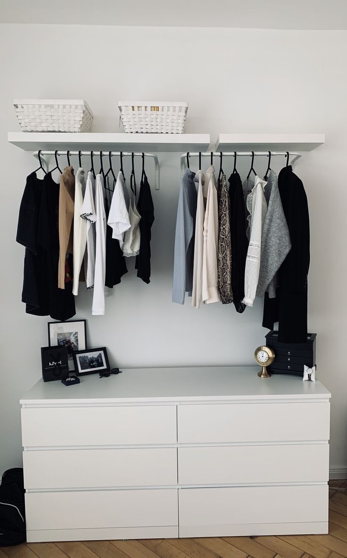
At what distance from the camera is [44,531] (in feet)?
6.86

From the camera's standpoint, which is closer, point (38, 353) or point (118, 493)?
point (118, 493)

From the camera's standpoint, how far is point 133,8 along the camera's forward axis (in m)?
2.18

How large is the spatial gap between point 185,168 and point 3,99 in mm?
1183

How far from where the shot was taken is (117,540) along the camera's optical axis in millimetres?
2100

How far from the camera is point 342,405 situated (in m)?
2.62

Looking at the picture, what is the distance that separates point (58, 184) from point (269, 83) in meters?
1.44

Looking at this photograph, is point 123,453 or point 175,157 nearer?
point 123,453

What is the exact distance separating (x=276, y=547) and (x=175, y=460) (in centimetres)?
68

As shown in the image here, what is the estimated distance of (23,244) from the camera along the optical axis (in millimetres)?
2041

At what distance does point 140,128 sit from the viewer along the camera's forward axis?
6.79ft

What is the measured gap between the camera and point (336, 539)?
2.08 m

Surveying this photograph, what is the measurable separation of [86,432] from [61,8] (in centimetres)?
232

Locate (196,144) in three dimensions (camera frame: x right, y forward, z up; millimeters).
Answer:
(125, 2098, 723)

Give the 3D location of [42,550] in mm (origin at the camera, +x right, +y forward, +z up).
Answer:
(-686, 2045, -1416)

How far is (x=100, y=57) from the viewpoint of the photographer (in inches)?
94.2

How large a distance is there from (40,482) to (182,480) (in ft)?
2.46

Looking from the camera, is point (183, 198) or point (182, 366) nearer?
point (183, 198)

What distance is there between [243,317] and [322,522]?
47.3 inches

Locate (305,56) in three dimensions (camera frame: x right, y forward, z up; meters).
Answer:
(0.82, 2.43, 1.38)

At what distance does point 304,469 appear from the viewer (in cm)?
209
